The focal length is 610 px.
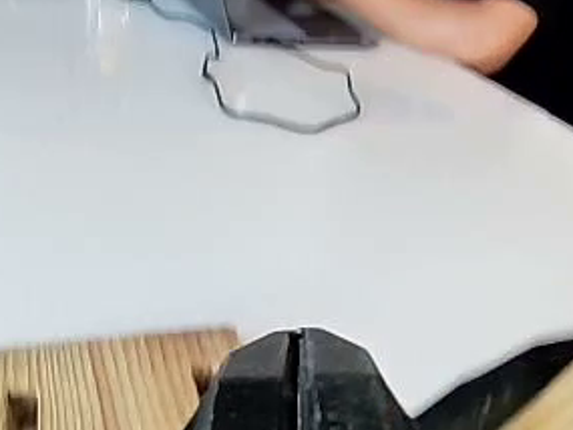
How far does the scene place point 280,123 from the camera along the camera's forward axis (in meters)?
0.64

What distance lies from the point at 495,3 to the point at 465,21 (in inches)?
1.97

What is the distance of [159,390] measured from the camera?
0.28 m

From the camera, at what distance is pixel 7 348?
0.32 metres

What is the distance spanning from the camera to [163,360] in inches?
11.90

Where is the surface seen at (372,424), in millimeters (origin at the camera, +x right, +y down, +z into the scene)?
(10, 23, 65)

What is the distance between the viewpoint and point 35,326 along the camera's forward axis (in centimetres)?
33.7

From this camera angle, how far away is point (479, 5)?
933 millimetres

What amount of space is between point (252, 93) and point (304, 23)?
29.2 cm

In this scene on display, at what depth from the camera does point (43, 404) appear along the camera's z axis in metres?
0.27

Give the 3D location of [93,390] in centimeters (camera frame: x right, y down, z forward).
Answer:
(-9.1, 8.3, 27.7)

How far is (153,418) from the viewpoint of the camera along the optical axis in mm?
267

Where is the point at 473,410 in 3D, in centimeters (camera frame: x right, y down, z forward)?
(4.6, 4.8, 14.4)

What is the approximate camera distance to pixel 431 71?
2.946 ft
